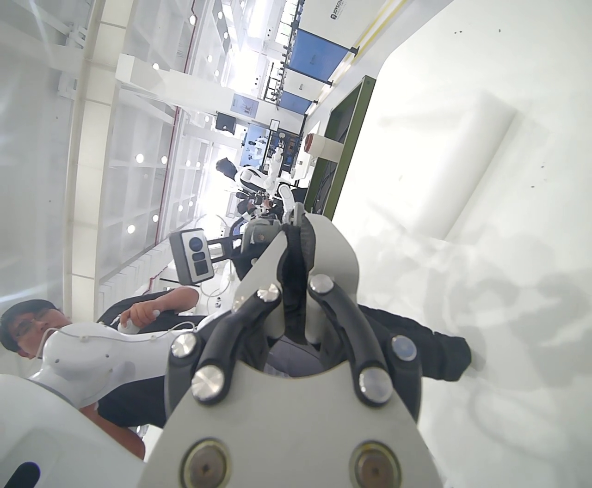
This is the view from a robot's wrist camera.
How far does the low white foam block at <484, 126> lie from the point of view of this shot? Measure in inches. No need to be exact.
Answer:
8 inches
